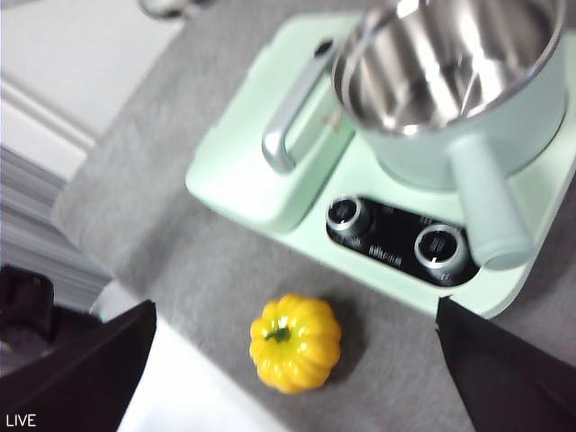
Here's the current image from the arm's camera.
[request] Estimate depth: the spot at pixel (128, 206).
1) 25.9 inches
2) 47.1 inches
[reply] 1
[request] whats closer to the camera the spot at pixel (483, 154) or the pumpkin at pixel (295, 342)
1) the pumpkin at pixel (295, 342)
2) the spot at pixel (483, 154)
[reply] 2
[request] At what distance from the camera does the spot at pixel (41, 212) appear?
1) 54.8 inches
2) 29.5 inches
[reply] 1
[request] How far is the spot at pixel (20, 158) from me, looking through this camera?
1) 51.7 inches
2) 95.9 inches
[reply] 1
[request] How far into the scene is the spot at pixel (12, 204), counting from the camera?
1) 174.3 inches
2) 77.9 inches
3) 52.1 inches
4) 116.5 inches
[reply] 3
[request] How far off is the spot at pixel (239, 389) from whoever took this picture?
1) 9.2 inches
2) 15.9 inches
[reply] 2
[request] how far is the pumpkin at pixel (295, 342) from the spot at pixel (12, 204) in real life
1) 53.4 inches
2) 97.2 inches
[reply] 1
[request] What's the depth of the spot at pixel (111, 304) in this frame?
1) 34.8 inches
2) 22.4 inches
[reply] 2
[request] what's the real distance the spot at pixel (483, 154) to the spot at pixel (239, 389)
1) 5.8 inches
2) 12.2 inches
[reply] 2
